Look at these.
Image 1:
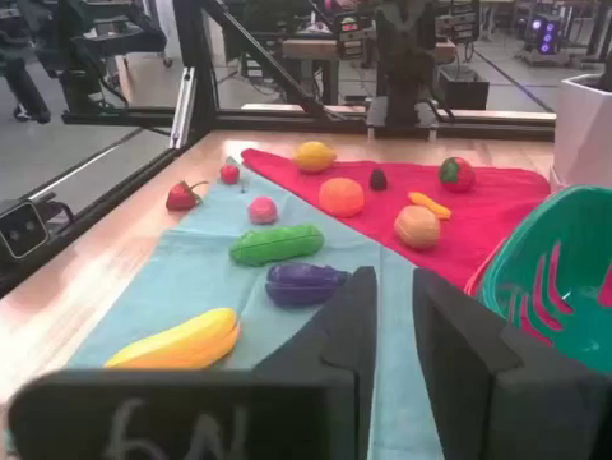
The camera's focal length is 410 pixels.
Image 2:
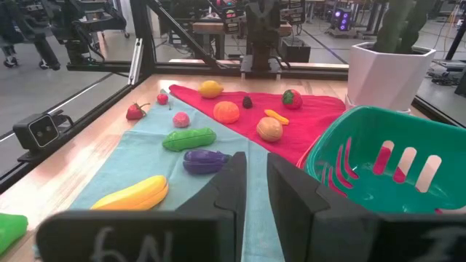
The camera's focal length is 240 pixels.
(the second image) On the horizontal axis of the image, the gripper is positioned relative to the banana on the right.
